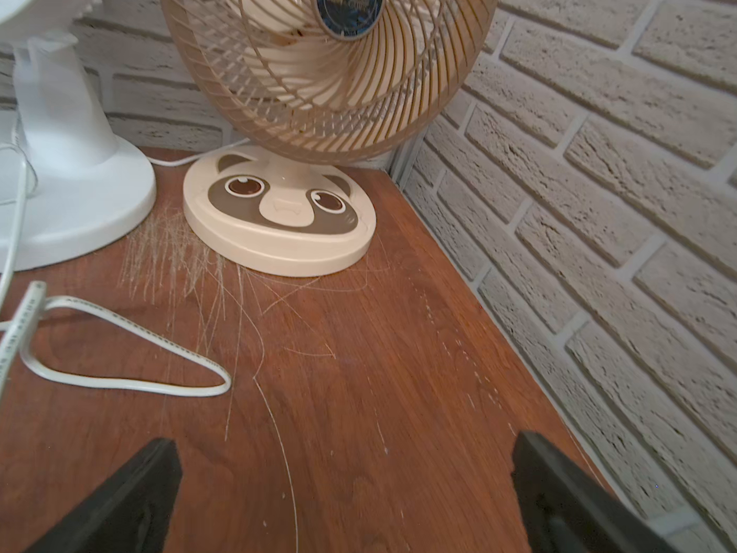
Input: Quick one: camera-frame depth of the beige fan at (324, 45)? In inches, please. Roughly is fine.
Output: 10 inches
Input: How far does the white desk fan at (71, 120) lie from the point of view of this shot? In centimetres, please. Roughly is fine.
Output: 28 centimetres
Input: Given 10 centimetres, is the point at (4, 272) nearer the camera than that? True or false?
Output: False
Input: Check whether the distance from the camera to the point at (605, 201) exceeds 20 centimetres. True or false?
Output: True
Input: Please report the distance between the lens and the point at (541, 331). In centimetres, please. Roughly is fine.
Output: 41 centimetres
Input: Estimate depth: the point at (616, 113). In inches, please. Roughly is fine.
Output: 13 inches
